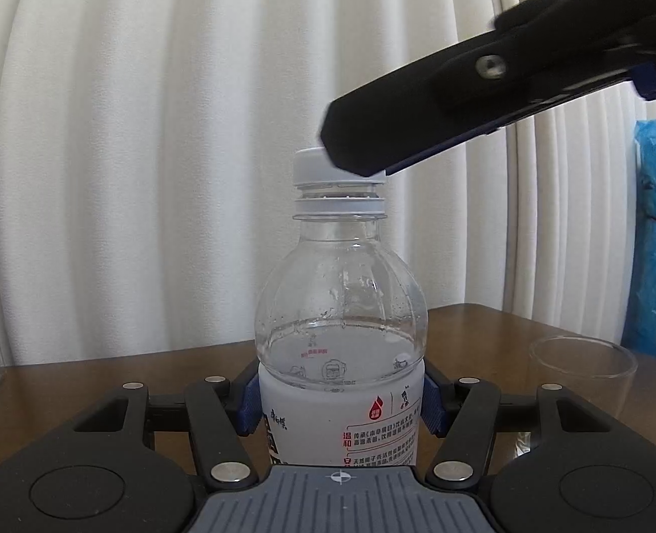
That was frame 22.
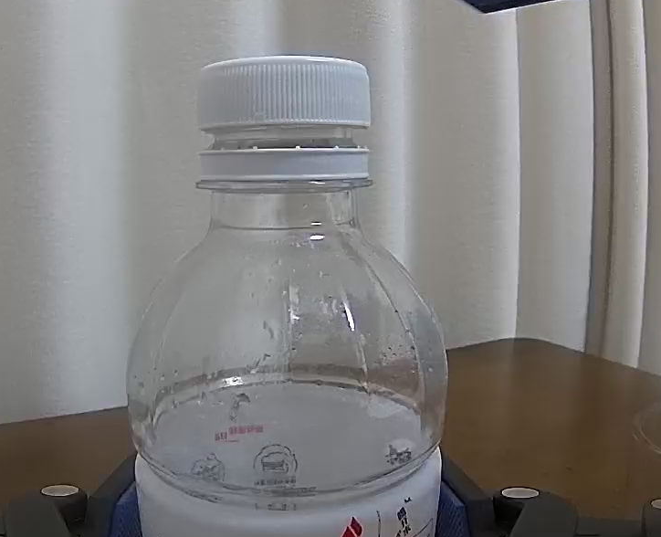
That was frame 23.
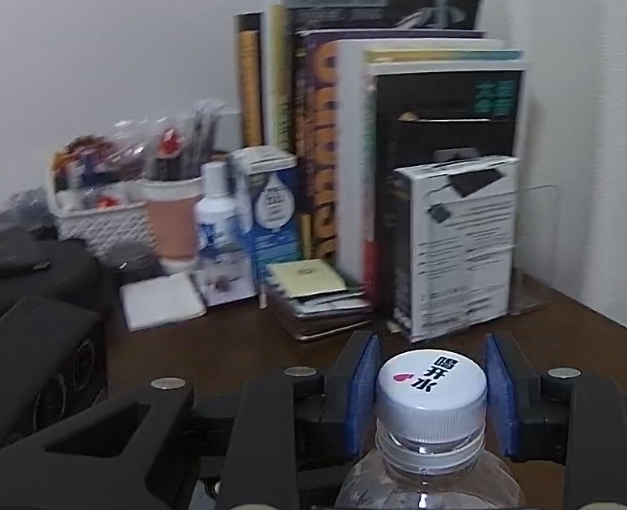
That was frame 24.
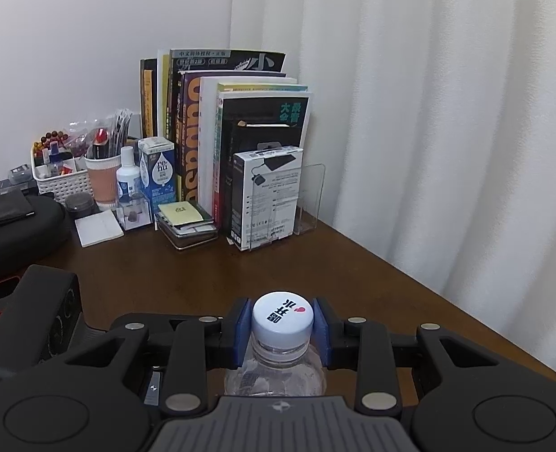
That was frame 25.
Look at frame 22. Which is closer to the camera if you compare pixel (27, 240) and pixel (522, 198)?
Pixel (27, 240)

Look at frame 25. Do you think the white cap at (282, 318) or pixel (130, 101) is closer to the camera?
The white cap at (282, 318)

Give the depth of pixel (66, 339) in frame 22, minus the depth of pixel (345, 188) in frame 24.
-18.9cm

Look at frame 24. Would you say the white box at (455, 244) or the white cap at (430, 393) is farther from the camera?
The white box

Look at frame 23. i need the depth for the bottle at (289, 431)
9.5cm

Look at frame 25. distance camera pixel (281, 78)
53.5cm

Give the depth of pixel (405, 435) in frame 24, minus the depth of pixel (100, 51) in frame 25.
-46.1cm

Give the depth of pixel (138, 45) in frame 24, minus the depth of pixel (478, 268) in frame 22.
10.0cm

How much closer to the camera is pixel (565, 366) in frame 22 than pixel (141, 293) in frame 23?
30.6cm

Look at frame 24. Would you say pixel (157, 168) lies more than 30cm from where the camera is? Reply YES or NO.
YES

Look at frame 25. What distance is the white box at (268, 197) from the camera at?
48.3cm

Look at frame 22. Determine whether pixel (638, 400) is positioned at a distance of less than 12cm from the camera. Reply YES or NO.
NO

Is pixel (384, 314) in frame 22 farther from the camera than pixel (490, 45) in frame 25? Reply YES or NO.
NO

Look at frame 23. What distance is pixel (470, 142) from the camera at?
60.9cm

